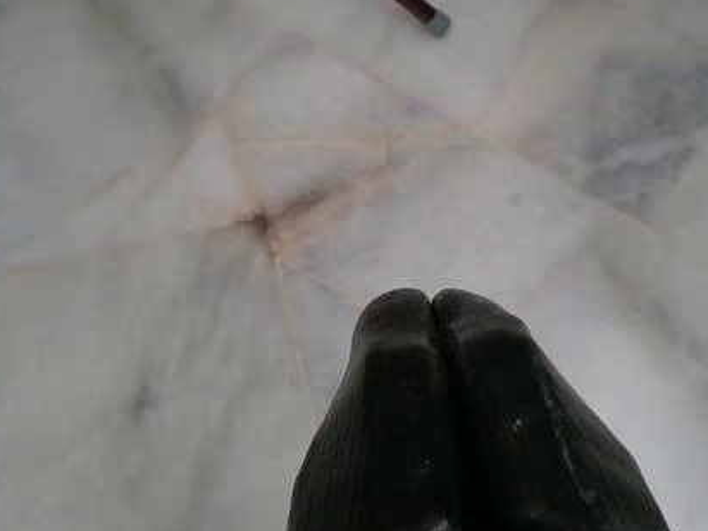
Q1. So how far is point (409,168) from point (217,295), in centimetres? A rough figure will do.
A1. 25 centimetres.

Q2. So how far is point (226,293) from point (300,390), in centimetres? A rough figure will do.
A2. 13 centimetres.

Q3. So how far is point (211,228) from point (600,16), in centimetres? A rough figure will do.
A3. 53 centimetres.

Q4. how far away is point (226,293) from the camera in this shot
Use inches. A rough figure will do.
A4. 28 inches.

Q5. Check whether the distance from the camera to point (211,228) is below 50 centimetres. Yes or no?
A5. No.

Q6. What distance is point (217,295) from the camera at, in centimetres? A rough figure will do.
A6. 72 centimetres.

